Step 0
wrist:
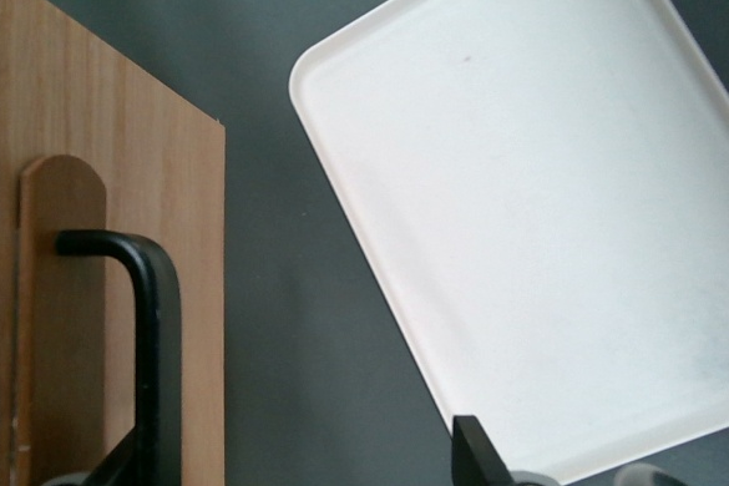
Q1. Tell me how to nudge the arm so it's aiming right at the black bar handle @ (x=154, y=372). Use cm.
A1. 3.7 cm to the left and 2.8 cm up

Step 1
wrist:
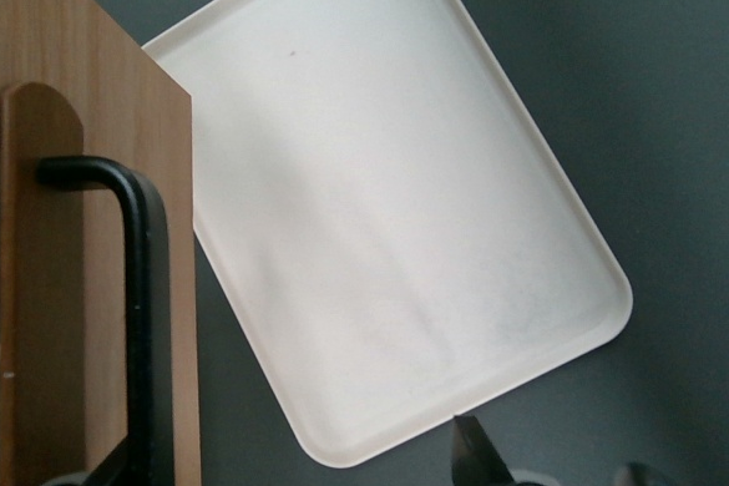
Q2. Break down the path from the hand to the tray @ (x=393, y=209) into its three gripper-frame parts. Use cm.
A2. 5.3 cm to the right, 6.3 cm up and 23.1 cm forward

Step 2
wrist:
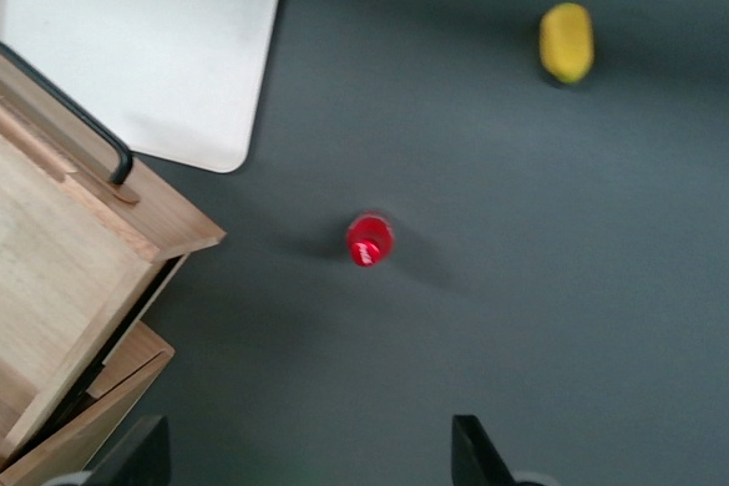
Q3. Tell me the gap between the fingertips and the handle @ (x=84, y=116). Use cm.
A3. 35.2 cm

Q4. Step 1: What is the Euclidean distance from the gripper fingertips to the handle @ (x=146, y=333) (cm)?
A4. 6.2 cm

